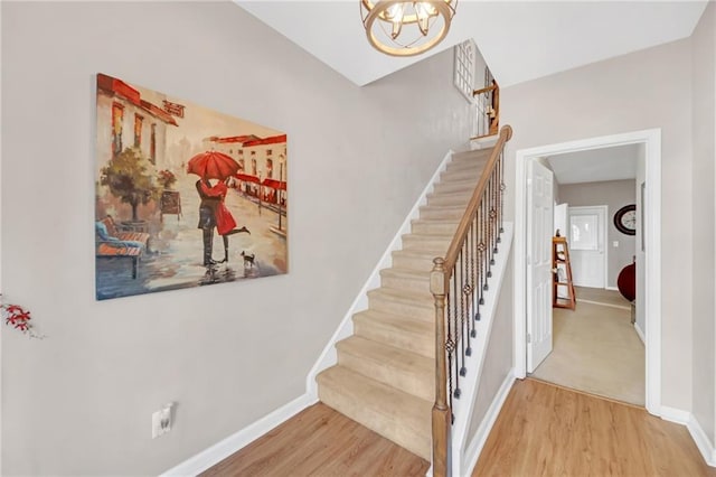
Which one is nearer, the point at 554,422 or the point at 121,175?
the point at 121,175

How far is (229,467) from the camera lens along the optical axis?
5.48 ft

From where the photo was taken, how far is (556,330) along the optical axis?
159 inches

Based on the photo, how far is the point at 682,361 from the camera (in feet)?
6.87

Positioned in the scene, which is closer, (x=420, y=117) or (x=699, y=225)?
(x=699, y=225)

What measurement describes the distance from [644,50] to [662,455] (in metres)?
2.69

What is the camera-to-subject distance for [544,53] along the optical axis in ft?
7.56

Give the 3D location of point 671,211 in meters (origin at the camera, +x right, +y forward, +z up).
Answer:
(2.17, 2.11, 0.19)

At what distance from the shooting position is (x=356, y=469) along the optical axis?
165cm

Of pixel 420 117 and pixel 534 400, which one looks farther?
pixel 420 117

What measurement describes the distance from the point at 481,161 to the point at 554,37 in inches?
75.3

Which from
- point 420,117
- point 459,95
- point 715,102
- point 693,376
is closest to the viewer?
point 715,102

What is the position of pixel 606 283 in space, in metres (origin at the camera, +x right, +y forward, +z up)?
(5.59, 6.88, -1.02)

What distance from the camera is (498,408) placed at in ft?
7.34

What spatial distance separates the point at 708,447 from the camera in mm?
1733

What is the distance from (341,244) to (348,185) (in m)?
0.50

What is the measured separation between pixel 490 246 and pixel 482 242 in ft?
0.78

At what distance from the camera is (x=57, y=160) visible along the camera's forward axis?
118 cm

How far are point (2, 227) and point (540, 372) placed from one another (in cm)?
367

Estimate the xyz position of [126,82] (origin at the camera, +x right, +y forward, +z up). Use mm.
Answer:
(-1019, 1350, 688)

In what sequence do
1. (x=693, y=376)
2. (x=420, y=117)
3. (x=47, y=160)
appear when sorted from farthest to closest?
(x=420, y=117)
(x=693, y=376)
(x=47, y=160)

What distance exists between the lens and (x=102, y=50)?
1.29 meters

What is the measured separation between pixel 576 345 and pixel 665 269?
1.75 meters
